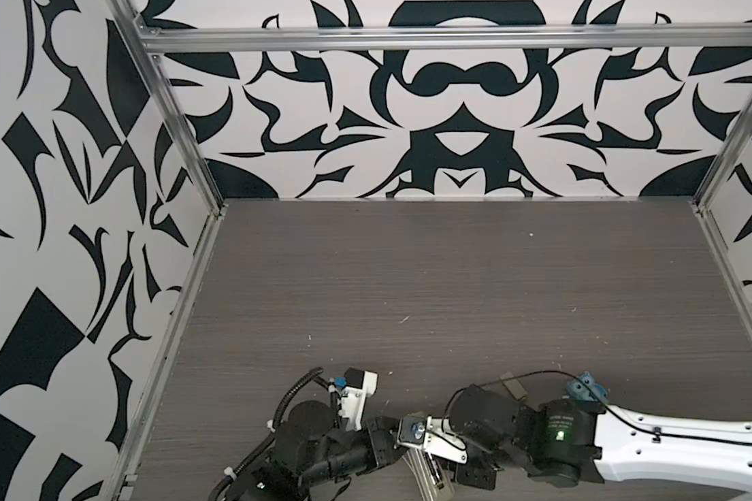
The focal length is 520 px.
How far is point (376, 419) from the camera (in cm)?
72.7
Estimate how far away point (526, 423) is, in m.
0.577
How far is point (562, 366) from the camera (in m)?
0.964
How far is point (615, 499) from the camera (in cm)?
80.9
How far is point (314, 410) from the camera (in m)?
0.658
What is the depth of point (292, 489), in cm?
65.0
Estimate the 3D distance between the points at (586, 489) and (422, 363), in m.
0.347
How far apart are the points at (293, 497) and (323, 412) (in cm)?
10.5
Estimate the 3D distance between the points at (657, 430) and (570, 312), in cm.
54.6
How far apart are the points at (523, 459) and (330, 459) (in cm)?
27.3
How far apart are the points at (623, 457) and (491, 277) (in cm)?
62.8
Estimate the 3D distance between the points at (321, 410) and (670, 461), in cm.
40.8
